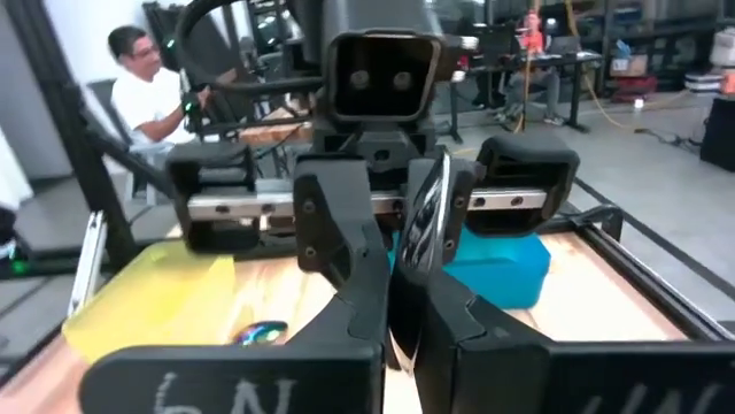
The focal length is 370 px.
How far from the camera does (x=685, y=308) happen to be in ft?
1.28

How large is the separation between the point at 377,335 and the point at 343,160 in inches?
4.70

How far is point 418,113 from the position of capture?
180 millimetres

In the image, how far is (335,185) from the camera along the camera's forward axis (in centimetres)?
15.1

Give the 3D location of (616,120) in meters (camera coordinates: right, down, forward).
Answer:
(2.817, -0.933, 4.141)

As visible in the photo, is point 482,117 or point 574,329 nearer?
point 574,329

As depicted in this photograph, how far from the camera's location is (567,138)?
3812 mm

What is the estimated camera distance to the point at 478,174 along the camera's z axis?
0.596 ft

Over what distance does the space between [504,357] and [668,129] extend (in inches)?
181.33

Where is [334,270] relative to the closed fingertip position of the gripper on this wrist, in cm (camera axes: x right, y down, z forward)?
(-2.3, 1.0, 5.2)

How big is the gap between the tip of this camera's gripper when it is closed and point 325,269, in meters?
0.07

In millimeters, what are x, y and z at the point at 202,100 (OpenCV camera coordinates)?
(-739, -469, 1695)

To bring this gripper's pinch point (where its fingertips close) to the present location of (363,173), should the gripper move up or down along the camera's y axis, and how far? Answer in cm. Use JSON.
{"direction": "up", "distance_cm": 3.1}

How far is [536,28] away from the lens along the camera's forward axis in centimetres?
343.5

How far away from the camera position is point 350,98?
169 millimetres

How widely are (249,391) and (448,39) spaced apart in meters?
0.15

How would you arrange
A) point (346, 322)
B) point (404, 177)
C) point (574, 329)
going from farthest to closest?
1. point (574, 329)
2. point (404, 177)
3. point (346, 322)

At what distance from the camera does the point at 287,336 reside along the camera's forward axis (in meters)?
0.44

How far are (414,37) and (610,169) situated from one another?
3.46 m

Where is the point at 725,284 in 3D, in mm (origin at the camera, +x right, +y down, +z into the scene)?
(1604, 361, 1645)

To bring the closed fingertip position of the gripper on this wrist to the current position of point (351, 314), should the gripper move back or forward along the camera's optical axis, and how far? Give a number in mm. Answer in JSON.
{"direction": "back", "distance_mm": 43}

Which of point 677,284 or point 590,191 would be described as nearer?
point 677,284

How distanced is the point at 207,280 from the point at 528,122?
438.5 centimetres

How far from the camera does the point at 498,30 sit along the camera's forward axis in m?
3.45

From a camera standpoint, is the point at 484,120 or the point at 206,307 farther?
the point at 484,120

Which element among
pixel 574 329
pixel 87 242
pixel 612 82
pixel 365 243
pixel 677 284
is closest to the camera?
pixel 365 243

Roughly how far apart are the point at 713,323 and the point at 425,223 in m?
0.44
